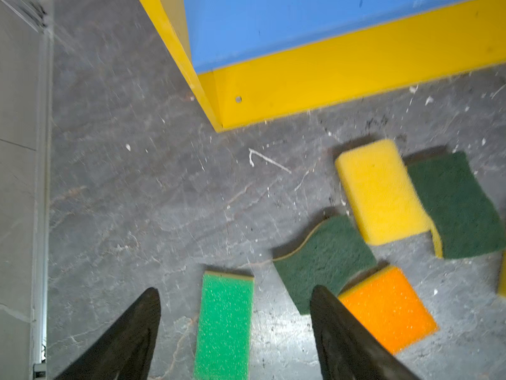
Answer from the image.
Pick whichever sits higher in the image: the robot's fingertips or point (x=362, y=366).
the robot's fingertips
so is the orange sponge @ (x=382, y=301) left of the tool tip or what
no
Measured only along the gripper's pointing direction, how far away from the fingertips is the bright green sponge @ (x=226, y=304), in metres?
0.116 metres
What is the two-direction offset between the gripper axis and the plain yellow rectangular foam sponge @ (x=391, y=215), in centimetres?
18.9 centimetres to the right / 6.2 centimetres down
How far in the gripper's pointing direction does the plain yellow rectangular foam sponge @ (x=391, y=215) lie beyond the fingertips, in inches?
5.8 inches
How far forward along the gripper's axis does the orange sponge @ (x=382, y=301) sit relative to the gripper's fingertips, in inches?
3.9 inches
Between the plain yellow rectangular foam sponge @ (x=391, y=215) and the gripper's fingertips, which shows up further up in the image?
the plain yellow rectangular foam sponge @ (x=391, y=215)
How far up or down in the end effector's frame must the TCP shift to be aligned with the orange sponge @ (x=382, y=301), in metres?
0.141 metres down
